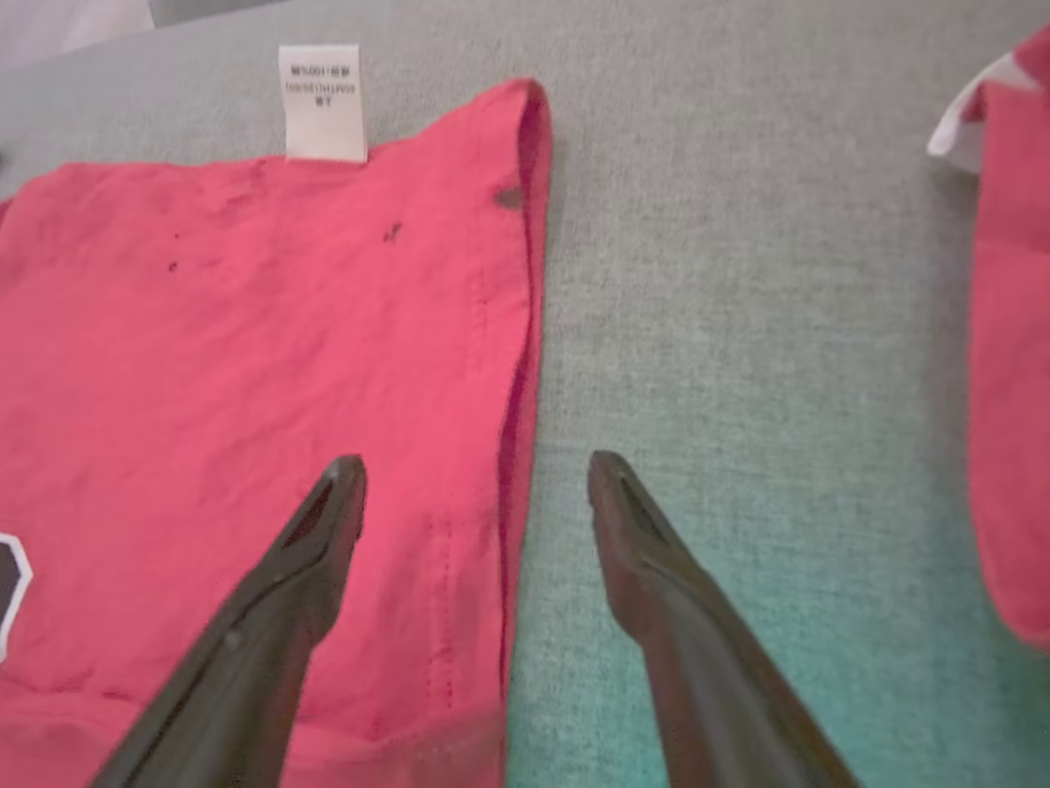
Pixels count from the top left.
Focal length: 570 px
width (the white label @ [322, 102])	2.7 cm.
lens-to-white label @ [322, 102] distance	18.2 cm.
